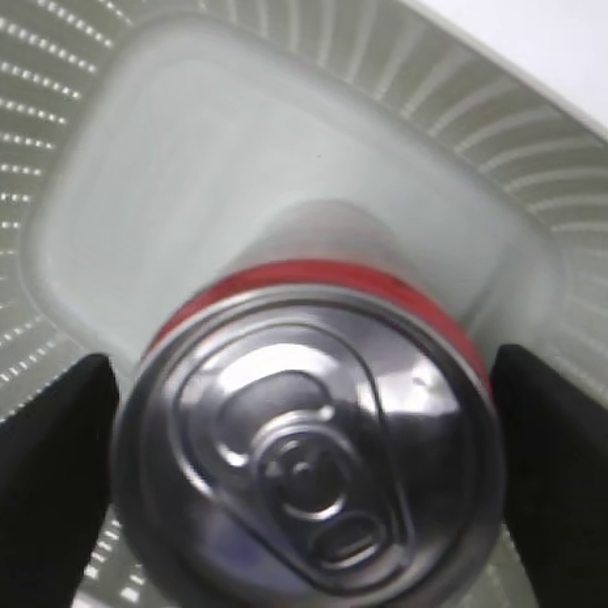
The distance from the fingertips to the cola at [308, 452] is 3.1 cm.
